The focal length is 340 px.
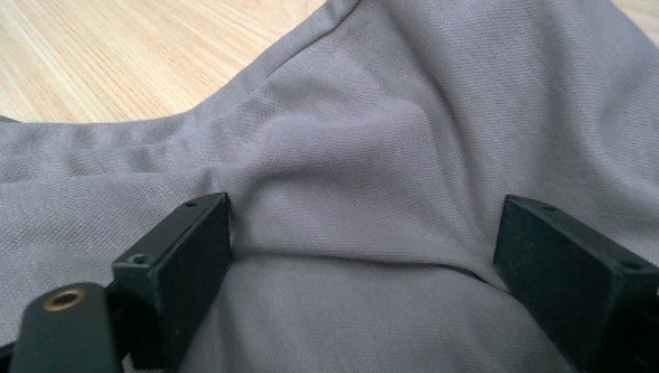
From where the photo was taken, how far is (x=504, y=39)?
0.325 feet

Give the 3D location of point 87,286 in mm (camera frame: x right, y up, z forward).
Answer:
(-45, -19, 63)

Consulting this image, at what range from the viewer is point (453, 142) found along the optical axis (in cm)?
10.6

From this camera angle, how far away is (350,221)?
0.321 feet

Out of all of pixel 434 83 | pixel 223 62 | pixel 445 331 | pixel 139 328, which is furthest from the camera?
pixel 223 62

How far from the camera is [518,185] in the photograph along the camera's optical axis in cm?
9.8

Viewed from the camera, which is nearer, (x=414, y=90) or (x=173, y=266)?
(x=173, y=266)

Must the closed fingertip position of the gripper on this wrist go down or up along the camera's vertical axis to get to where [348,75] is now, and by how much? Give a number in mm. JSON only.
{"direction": "up", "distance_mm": 48}

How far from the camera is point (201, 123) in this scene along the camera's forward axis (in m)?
0.120

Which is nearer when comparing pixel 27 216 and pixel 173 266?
pixel 173 266

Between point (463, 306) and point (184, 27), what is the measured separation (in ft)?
0.558

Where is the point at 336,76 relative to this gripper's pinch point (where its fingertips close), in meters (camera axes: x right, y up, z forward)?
(-0.006, 0.047, 0.006)

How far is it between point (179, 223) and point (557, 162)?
0.103 meters

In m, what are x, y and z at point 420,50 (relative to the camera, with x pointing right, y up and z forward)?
(0.031, 0.045, 0.111)

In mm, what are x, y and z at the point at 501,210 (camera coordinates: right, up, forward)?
(50, -7, 96)

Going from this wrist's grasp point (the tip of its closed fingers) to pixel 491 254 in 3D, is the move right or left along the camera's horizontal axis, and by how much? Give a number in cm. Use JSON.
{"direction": "right", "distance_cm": 3.8}

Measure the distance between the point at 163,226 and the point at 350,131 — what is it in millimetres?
56

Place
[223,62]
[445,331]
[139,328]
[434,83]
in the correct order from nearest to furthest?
[139,328] < [445,331] < [434,83] < [223,62]

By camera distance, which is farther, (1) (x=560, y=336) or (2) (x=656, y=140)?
(2) (x=656, y=140)

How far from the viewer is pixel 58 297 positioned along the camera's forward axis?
61 millimetres

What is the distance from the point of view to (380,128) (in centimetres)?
10.0

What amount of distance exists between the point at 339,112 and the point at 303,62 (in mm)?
25

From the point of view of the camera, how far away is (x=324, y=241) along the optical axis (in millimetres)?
96

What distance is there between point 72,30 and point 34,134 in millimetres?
77

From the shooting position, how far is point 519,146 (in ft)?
0.324

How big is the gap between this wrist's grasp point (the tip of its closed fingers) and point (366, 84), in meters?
0.045

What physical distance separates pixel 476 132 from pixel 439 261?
3.9 cm
